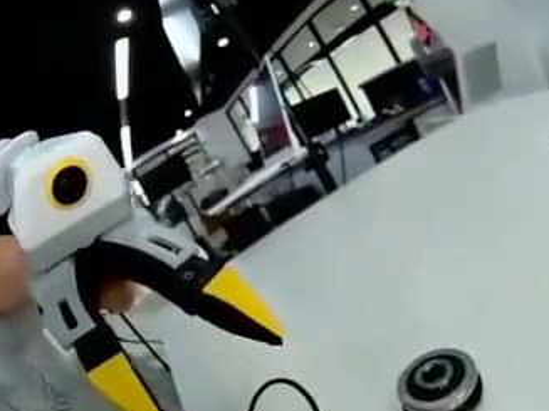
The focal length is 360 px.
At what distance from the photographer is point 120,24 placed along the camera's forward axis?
8.314 ft

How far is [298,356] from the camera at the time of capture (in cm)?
25.9

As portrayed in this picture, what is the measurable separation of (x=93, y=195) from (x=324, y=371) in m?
0.188

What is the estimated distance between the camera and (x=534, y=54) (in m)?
1.706

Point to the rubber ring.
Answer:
(287, 383)

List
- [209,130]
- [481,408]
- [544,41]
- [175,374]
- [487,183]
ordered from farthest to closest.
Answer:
[209,130]
[544,41]
[487,183]
[175,374]
[481,408]

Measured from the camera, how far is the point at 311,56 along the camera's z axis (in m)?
4.252

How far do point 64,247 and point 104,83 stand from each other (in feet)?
12.518

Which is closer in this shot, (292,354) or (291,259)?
(292,354)

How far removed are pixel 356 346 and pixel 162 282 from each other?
14.1cm

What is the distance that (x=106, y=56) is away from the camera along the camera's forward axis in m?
2.880

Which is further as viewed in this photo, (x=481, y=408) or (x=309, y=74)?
(x=309, y=74)

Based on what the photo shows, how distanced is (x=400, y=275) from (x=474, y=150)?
0.392m

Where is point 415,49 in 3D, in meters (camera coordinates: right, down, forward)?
(0.985, -1.193, 2.304)

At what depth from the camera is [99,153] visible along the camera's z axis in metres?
0.187

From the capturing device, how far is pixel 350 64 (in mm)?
3827

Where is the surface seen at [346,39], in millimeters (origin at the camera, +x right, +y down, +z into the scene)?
(748, -1914, 3673)

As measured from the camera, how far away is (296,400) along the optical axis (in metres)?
0.209
